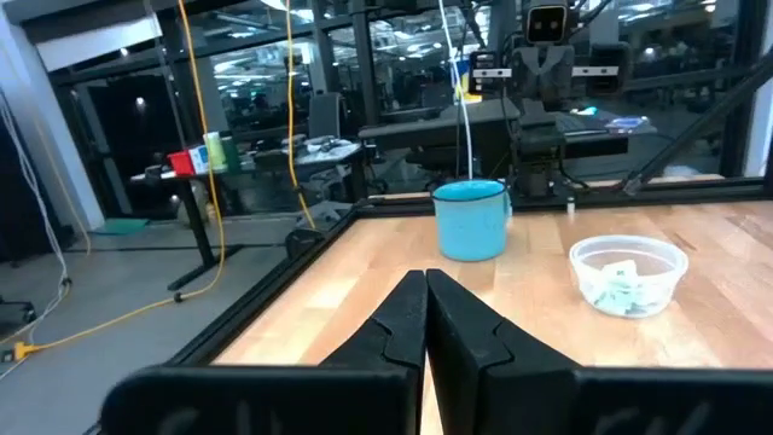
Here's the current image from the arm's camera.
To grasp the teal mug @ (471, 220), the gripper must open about 4.0 inches.
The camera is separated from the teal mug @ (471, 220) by 21.1 inches.
